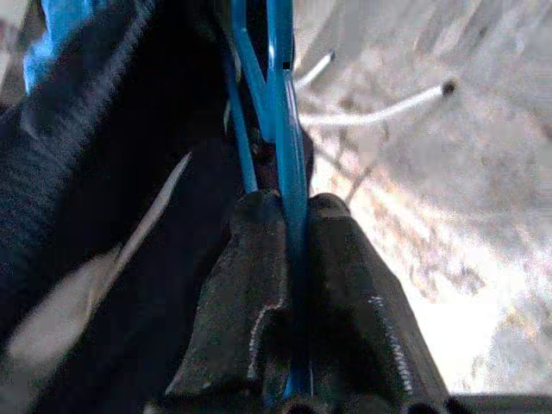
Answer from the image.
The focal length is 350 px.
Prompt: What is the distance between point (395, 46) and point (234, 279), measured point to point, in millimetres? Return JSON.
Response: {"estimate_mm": 1221}

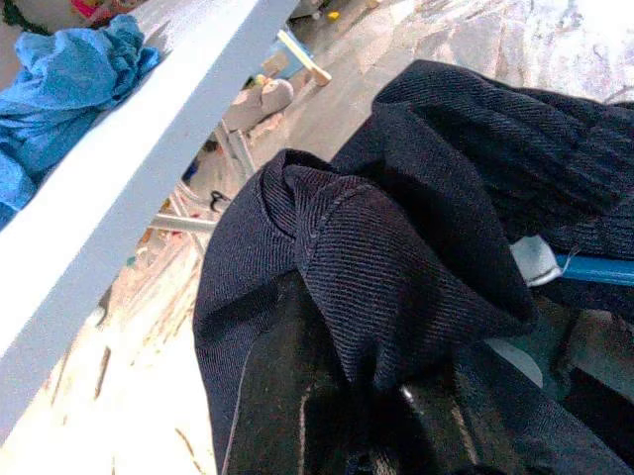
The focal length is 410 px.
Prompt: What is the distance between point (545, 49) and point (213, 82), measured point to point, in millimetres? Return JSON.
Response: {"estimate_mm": 1165}

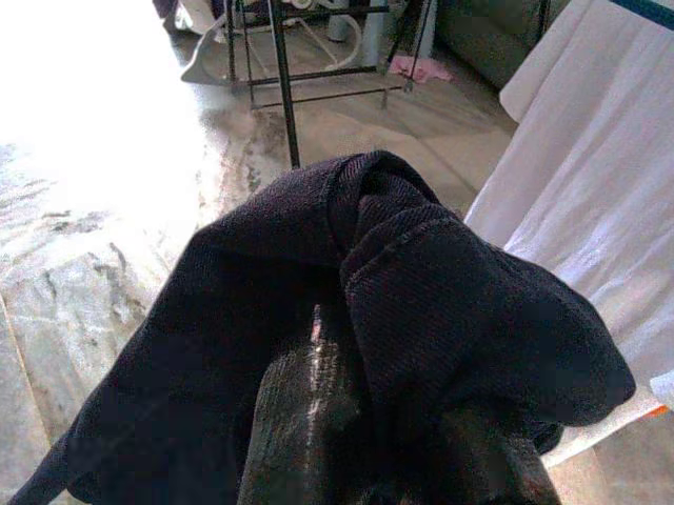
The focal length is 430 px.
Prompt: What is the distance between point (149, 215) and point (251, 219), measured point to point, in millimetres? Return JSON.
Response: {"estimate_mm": 1072}

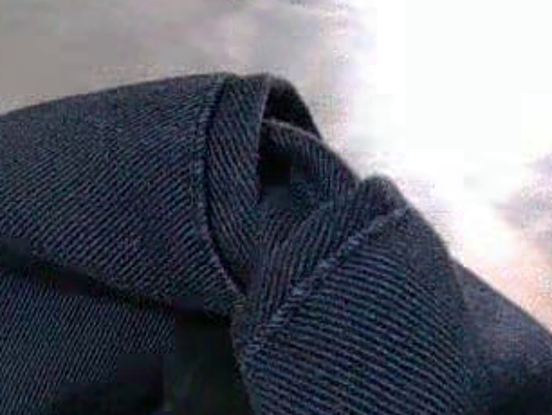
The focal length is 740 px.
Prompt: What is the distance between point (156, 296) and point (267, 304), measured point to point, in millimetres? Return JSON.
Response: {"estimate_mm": 23}

